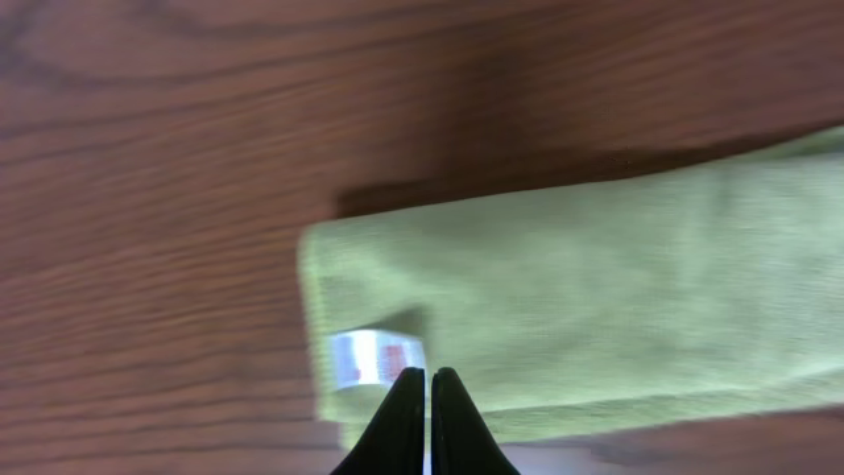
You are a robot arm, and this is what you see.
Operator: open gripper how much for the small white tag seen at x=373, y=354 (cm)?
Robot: 2.0 centimeters, roughly.
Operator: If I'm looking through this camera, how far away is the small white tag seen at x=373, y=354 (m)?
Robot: Looks like 0.158 meters.
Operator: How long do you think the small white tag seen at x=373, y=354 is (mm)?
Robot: Best guess, 35 millimeters.
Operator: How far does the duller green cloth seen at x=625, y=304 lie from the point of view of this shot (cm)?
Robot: 15.0 centimeters.
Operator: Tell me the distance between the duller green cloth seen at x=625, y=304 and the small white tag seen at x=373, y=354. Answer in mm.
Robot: Close to 92 millimeters.
